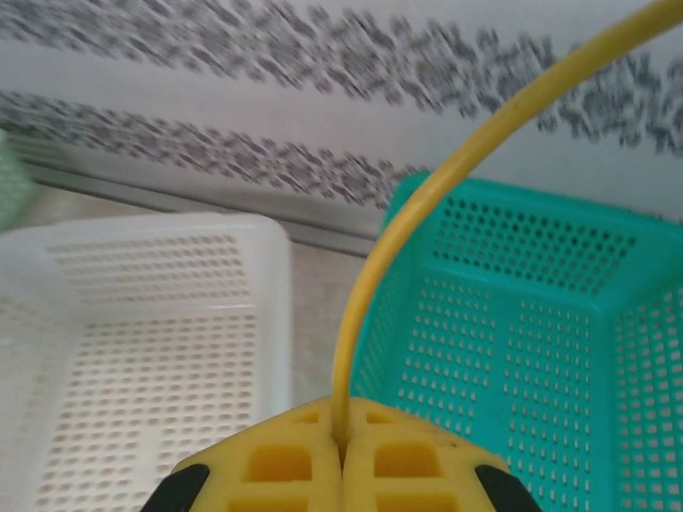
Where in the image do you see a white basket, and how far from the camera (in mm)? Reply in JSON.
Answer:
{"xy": [149, 320], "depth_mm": 418}

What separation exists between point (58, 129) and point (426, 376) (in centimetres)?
49.9

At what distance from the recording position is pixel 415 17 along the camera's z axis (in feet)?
0.914

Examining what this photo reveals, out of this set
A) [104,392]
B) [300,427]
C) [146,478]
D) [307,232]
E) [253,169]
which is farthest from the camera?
[307,232]

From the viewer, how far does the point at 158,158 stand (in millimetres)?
483

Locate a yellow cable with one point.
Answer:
(368,288)

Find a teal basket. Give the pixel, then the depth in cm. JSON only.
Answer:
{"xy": [534, 320], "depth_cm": 41.4}

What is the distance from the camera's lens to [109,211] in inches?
19.61

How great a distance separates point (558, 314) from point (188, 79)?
1.377 feet

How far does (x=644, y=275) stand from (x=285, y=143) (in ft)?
1.152

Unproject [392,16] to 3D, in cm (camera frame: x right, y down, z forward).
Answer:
(3.4, -16.5, 28.2)

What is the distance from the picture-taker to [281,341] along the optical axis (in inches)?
11.68

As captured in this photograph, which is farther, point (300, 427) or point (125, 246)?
point (125, 246)

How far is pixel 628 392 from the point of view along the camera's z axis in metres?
0.356

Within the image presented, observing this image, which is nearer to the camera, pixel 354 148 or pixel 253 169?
pixel 354 148

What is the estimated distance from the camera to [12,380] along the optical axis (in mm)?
356

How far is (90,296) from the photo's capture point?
0.405 m

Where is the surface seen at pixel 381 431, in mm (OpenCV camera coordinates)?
(7, 30, 74)

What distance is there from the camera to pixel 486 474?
0.200 ft

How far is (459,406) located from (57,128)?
537mm
